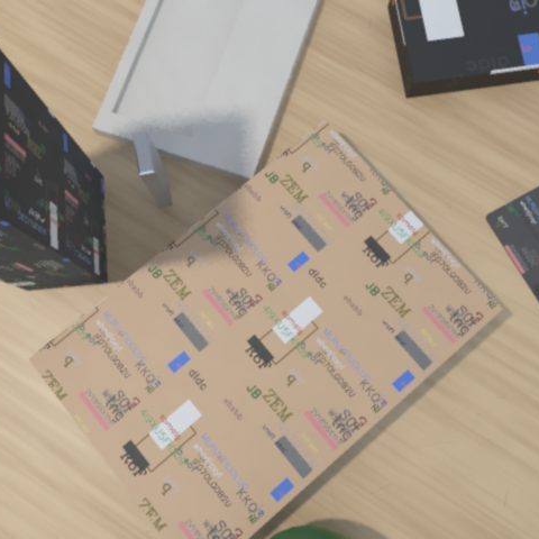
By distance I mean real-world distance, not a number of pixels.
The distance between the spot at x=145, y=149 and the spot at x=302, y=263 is 9cm.
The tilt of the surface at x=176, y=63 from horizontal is 0 deg.
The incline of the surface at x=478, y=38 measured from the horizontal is 0 deg.
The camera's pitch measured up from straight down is 11 deg.
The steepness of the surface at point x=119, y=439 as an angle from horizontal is 0 deg.
